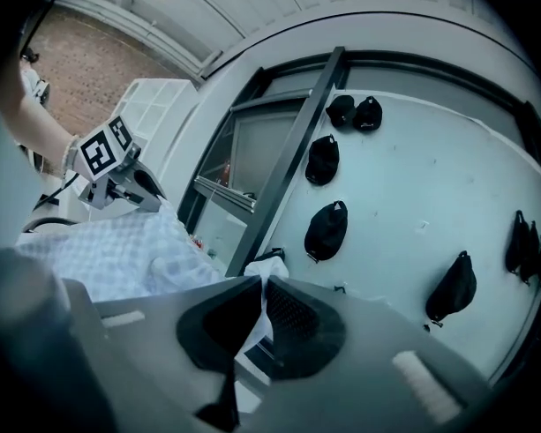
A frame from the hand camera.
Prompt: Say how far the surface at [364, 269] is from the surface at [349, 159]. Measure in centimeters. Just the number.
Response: 48.5

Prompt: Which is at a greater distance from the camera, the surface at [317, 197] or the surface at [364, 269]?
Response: surface at [317, 197]

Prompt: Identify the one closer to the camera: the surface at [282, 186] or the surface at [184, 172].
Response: surface at [282, 186]

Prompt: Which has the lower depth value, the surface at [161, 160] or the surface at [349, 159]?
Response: surface at [349, 159]

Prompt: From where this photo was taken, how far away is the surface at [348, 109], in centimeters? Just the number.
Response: 50.6

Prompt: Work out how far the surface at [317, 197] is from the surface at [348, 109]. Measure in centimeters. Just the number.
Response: 48.8

